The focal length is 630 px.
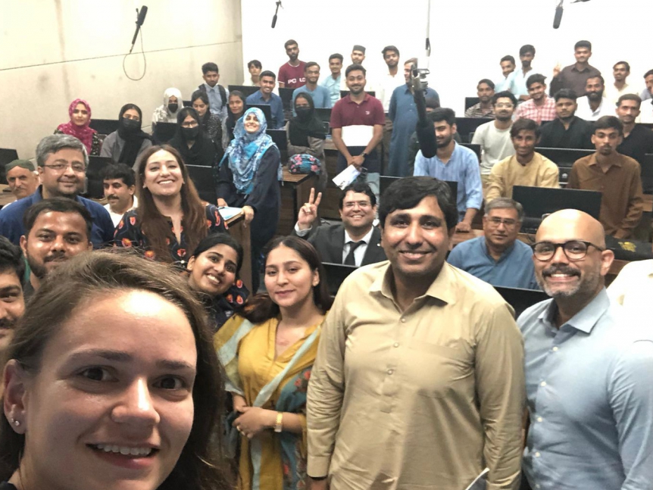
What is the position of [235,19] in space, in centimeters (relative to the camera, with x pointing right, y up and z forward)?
(-162, 403, 1127)

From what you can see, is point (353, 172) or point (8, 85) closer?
point (353, 172)

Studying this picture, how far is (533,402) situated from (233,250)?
130 centimetres

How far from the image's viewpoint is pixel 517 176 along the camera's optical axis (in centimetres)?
486

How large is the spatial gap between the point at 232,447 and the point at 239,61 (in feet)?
33.3

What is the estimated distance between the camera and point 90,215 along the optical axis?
248 centimetres

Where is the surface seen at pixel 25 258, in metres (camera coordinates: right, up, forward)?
(-1.18, -0.05, 2.45)

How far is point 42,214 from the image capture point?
229cm

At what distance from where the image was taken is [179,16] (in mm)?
9560

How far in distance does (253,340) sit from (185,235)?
928 mm

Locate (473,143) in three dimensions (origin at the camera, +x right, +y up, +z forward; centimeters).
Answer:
(134, 93, 579)

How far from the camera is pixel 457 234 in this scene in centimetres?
453

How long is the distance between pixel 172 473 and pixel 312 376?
3.73 feet

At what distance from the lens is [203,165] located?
541 centimetres

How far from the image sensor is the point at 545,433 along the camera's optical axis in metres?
1.82

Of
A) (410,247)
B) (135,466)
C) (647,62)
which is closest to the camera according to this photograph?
(135,466)

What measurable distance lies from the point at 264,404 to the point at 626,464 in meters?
1.12

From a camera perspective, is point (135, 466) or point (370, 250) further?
point (370, 250)

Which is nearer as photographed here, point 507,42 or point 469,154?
point 469,154

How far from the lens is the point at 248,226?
470 cm

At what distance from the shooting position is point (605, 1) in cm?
965

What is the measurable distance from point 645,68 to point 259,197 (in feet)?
25.4

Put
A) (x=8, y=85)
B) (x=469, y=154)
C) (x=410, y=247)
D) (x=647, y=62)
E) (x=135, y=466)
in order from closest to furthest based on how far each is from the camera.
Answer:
1. (x=135, y=466)
2. (x=410, y=247)
3. (x=469, y=154)
4. (x=8, y=85)
5. (x=647, y=62)
